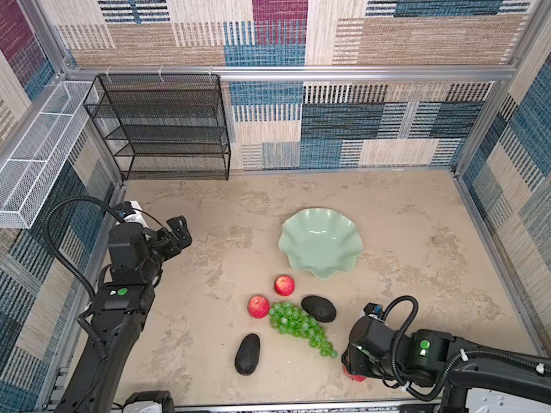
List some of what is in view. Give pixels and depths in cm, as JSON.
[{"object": "white wire mesh basket", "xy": [13, 198], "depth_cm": 71.5}, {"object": "black wire mesh shelf", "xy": [150, 126], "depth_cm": 112.5}]
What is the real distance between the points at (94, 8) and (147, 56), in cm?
15.3
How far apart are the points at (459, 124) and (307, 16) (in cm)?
61.0
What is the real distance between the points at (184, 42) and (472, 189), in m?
1.01
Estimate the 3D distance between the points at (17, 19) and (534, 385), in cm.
117.8
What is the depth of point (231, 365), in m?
0.81
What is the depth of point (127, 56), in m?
0.94
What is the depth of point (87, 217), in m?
1.08
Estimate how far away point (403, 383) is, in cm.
59.0
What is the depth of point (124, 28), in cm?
87.7
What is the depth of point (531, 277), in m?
0.94
